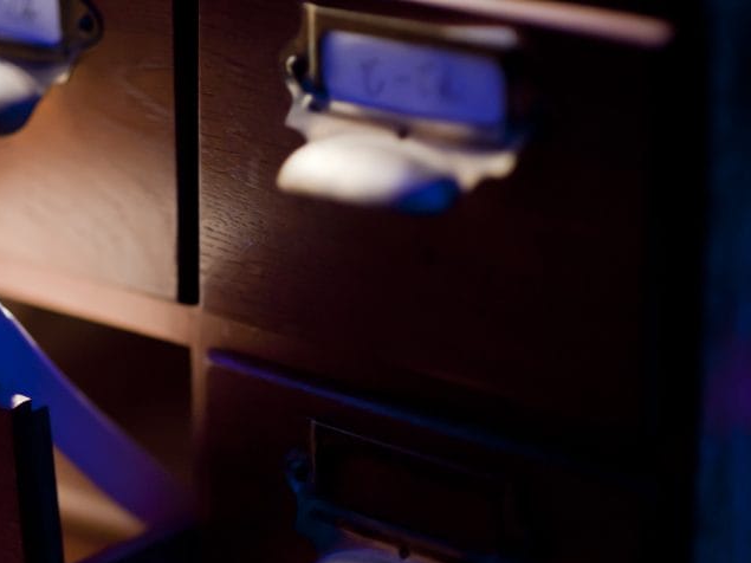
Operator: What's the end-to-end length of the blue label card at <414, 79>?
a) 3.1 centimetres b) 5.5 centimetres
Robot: b
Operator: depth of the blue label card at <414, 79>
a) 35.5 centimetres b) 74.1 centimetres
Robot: b
